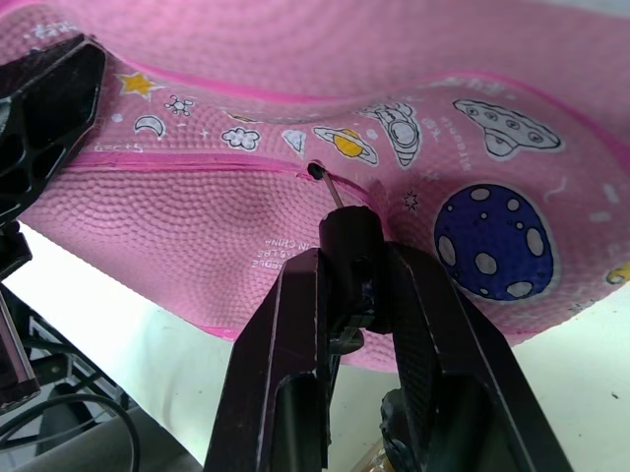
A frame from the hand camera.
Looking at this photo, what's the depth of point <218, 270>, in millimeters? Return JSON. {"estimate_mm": 127}
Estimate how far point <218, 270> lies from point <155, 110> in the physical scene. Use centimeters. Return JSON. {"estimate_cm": 5.2}
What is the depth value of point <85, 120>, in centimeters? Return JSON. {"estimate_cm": 10.0}
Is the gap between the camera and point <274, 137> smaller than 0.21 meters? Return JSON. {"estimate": true}
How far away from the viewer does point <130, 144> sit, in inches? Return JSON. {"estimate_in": 4.3}
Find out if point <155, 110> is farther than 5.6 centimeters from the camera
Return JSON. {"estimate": true}
